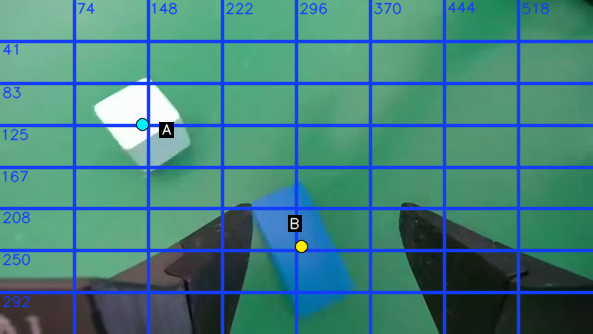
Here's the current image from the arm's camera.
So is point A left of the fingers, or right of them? Left
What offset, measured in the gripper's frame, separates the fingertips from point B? Left: 9 millimeters / down: 30 millimeters / forward: 29 millimeters
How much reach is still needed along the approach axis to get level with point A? 38 millimeters
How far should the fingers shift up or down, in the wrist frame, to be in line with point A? Up: 28 millimeters
